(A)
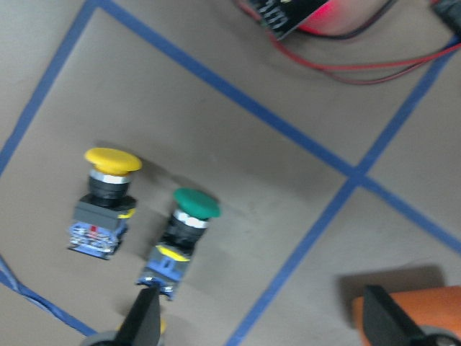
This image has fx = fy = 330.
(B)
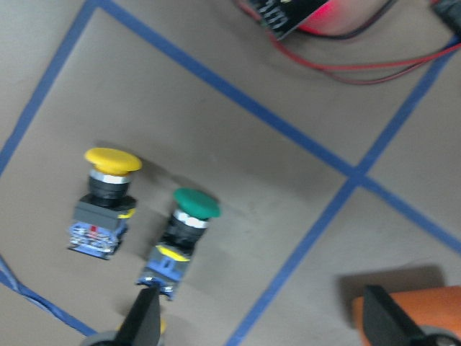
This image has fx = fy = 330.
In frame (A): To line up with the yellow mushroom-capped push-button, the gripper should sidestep left.
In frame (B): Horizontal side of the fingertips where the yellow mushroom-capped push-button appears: left
